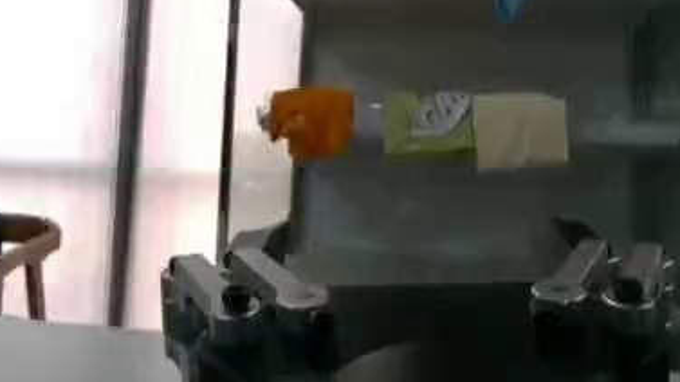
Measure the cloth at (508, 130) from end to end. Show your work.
Actual size ≈ 19.2 cm
Opposite edges: (474, 133), (568, 127)
Size in the image = √((568 − 474)² + (133 − 127)²) = 94 px
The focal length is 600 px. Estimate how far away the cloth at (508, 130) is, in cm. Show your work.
Depth = focal length × actual size / size in the image = 600 × 19.2 / 94 = 122.6 cm
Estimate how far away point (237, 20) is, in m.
1.236
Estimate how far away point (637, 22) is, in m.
1.535
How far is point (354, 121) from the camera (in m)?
1.307
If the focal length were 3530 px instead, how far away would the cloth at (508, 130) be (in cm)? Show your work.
Depth = focal length × actual size / size in the image = 3530 × 19.2 / 94 = 721.0 cm
